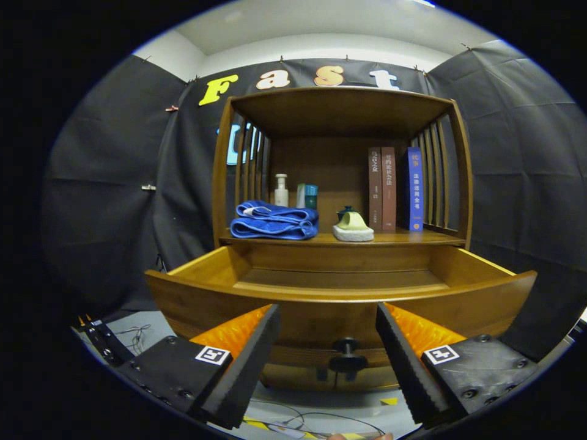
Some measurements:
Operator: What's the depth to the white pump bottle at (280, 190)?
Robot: From where the picture was taken, the white pump bottle at (280, 190) is about 617 mm away.
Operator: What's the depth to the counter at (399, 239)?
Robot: From where the picture was taken, the counter at (399, 239) is about 368 mm away.
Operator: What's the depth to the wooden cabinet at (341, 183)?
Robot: From where the picture was taken, the wooden cabinet at (341, 183) is about 693 mm away.
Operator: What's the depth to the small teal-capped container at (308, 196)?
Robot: From where the picture was taken, the small teal-capped container at (308, 196) is about 602 mm away.
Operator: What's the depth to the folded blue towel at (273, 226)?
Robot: From where the picture was taken, the folded blue towel at (273, 226) is about 403 mm away.
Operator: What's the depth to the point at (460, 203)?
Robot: From where the picture was taken, the point at (460, 203) is about 319 mm away.
